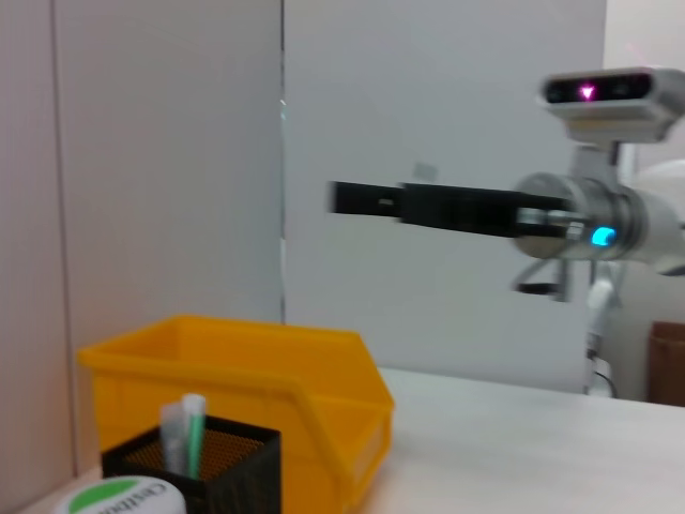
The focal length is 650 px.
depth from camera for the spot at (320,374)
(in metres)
About 0.576 metres.
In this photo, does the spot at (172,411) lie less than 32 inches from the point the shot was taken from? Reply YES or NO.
YES
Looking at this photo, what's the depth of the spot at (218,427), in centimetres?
It's 39.6 centimetres away.
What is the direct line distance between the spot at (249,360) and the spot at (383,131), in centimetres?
It's about 39.4 centimetres.
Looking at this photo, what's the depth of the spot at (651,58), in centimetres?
Estimated at 251.4 centimetres.
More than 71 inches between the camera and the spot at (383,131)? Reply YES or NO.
NO
